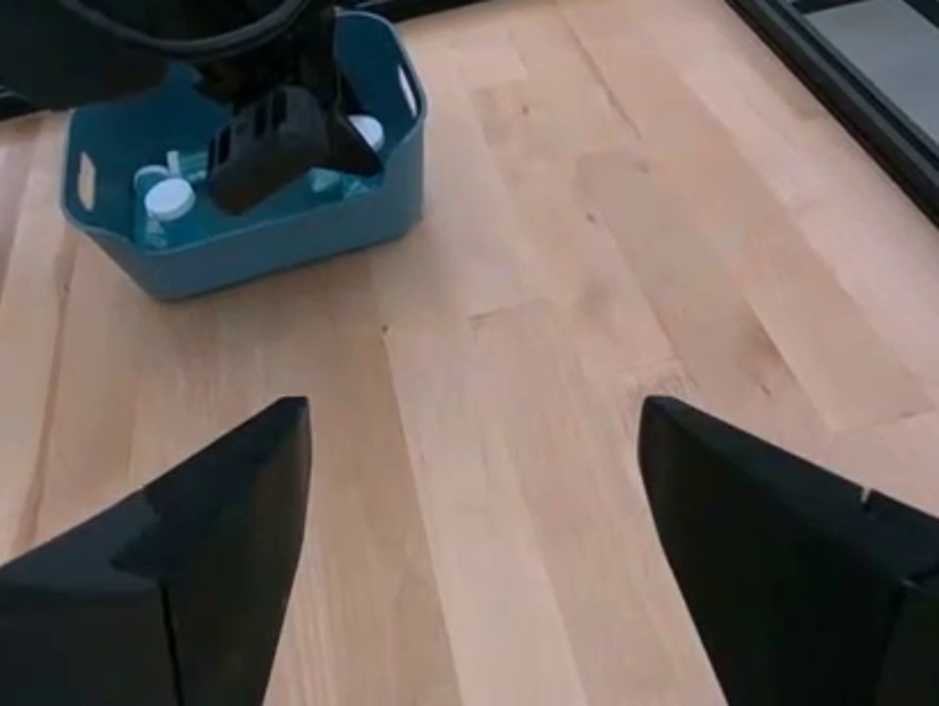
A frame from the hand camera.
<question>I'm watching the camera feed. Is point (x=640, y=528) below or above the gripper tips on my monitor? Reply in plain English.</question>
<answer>In the photo, point (x=640, y=528) is below the gripper tips.</answer>
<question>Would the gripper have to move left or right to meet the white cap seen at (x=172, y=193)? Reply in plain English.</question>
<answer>The white cap seen at (x=172, y=193) is positioned to the gripper's left.</answer>
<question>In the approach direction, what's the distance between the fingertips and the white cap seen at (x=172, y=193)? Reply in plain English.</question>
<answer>The white cap seen at (x=172, y=193) lies ahead of the gripper tips, along the gripper axis, by 30.6 centimeters.</answer>
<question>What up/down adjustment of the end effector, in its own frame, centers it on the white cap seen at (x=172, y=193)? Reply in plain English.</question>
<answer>In the tool frame, the vertical correction needed to align with the white cap seen at (x=172, y=193) is 3.4 centimeters down.</answer>
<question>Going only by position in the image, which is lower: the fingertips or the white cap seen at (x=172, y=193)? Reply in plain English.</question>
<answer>The fingertips are lower in the image.</answer>
